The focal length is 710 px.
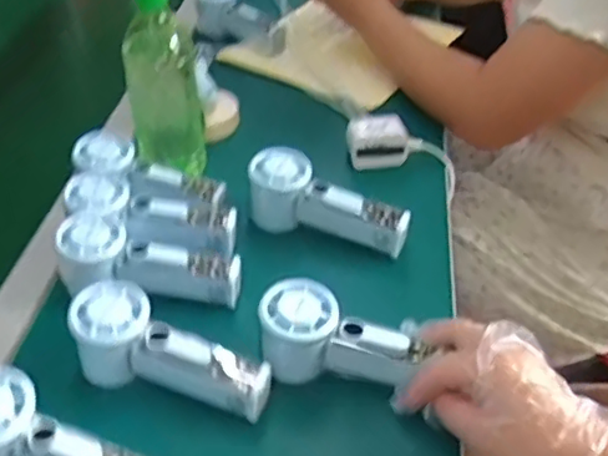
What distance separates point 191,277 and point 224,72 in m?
0.392

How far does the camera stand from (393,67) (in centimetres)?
89.5

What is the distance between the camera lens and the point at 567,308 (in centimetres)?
86.0

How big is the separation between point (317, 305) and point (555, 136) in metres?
0.475

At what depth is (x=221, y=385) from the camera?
50.1cm

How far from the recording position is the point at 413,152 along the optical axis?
751 millimetres

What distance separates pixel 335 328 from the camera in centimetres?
52.1

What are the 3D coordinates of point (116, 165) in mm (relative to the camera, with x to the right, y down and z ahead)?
(-177, -60, 671)

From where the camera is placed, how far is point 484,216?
0.882 metres

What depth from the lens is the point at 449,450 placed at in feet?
1.585

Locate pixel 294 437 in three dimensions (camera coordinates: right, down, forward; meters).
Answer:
(-0.007, 0.148, 0.502)

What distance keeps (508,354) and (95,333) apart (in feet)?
0.930

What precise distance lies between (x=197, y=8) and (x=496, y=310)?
0.569 meters

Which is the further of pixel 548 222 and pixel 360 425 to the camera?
pixel 548 222

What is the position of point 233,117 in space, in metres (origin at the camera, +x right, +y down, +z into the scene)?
(-0.079, -0.124, 0.802)

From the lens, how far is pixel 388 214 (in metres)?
0.642

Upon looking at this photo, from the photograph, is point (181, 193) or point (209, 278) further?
point (181, 193)

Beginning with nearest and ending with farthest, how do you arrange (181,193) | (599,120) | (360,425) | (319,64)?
1. (360,425)
2. (181,193)
3. (599,120)
4. (319,64)

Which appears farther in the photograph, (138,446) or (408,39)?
(408,39)

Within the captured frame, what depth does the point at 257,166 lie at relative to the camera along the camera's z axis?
0.647 m

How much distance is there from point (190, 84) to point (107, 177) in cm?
11.8

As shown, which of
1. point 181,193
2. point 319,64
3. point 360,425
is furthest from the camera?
point 319,64

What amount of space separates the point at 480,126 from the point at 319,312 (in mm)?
457
